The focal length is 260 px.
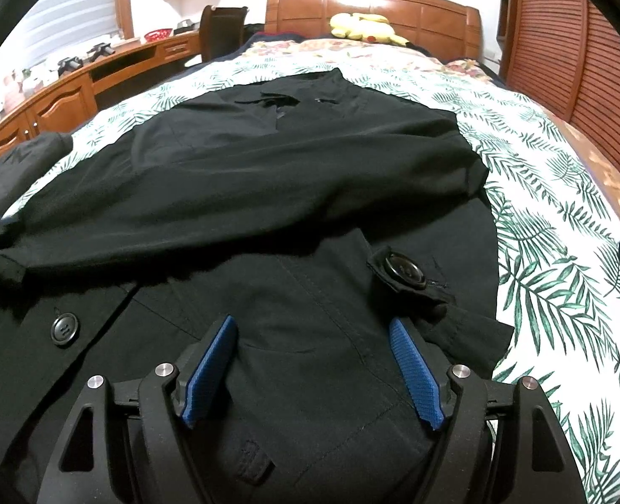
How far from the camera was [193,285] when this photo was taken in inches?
4.78

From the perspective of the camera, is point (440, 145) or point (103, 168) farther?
point (103, 168)

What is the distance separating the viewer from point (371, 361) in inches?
3.80

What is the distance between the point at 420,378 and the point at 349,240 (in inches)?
3.27

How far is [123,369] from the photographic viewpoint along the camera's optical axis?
0.089m

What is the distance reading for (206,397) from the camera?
0.070 metres

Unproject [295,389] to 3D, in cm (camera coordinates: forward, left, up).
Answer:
(8.8, 0.6, -5.2)

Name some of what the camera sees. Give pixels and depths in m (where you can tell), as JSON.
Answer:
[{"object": "wooden desk", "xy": [67, 94]}, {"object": "white leaf-print sheet", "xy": [550, 233]}, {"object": "slatted wardrobe", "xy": [572, 48]}, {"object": "large black coat", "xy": [277, 174], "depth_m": 0.144}, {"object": "yellow plush toy", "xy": [365, 25]}]

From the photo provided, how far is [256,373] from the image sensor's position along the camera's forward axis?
0.306 ft

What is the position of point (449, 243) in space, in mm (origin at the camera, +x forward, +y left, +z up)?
(145, -87, 5)

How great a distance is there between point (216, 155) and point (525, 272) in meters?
0.246

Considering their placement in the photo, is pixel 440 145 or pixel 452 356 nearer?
pixel 452 356

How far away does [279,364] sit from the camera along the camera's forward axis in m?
0.096

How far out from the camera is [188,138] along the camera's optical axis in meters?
0.260

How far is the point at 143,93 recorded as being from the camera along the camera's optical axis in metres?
0.584

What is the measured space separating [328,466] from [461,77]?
3.530 feet

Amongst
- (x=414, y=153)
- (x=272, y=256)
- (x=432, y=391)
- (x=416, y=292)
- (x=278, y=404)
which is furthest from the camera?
(x=414, y=153)

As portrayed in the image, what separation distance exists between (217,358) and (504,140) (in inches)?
18.05
